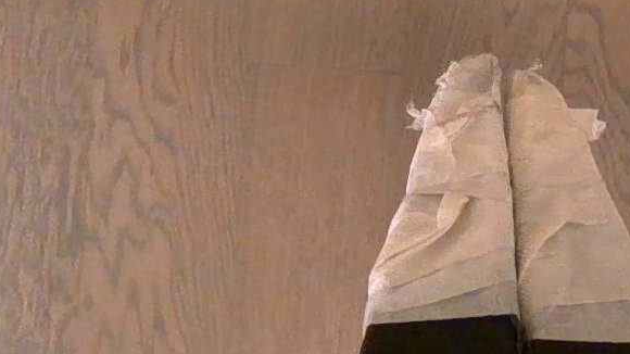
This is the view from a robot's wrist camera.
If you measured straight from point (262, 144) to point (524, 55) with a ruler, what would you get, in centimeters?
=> 22.7 cm
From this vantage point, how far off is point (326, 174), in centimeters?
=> 59.0 cm
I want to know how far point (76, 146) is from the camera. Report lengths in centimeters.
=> 62.2 cm
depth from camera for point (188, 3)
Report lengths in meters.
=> 0.595 m
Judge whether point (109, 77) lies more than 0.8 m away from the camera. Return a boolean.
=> False
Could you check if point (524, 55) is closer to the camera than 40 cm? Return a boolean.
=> False
